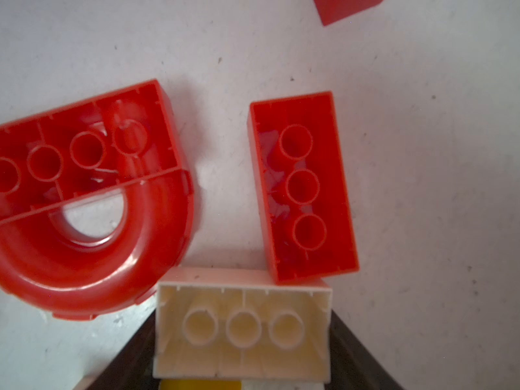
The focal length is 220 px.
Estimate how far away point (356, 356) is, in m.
0.07
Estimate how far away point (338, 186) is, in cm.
8.2
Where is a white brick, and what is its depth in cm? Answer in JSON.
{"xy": [240, 304], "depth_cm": 7.8}
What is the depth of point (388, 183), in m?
0.11
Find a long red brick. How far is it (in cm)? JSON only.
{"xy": [303, 188], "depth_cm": 8.8}
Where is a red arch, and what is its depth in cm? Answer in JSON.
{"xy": [83, 270], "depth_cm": 8.9}
